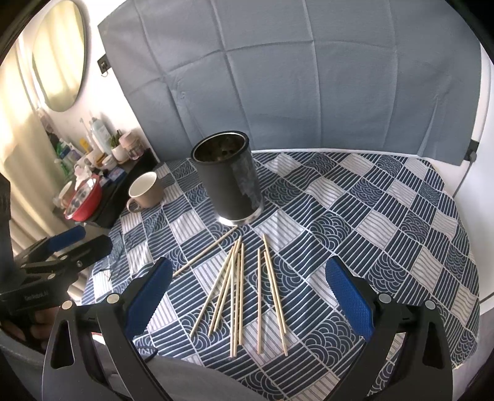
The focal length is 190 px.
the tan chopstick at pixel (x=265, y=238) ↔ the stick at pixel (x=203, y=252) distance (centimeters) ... 12.8
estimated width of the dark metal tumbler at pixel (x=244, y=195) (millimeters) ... 101
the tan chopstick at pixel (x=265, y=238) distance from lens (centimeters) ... 36.8
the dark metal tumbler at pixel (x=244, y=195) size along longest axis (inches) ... 7.7
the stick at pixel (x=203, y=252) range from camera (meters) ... 0.373
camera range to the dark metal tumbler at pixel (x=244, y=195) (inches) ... 14.1
